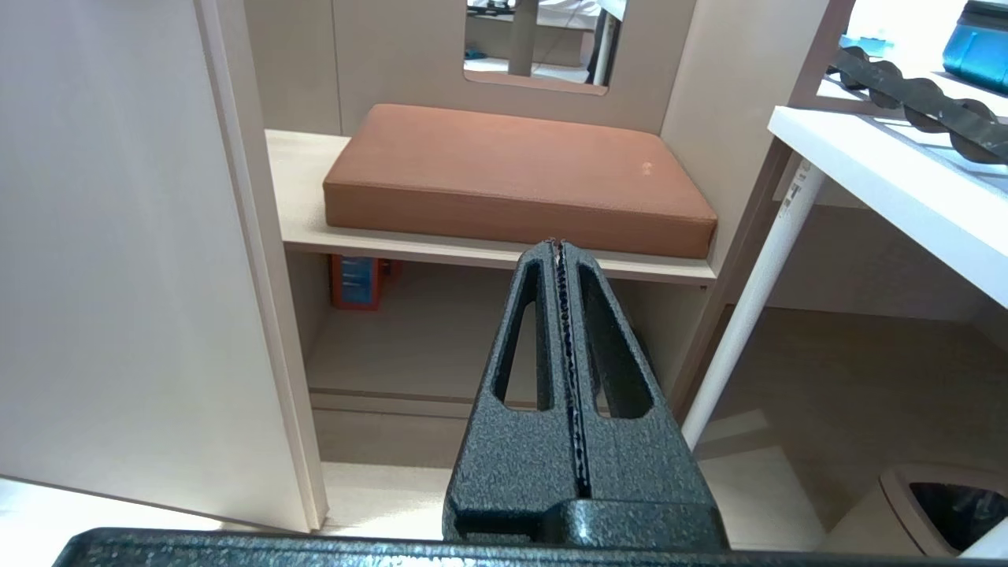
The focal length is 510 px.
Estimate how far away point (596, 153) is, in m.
1.056
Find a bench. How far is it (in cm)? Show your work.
Location: (512, 177)
Endpoints: (335, 162), (702, 195)
Span in pixels = √((702 - 335)² + (195 - 162)²) = 368 px
Physical span ≈ 67.1 cm
Distance = focal length × physical span / span in pixels = 510 × 67.1 / 368 = 93.0 cm
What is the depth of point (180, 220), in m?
0.547
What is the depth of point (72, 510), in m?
0.874
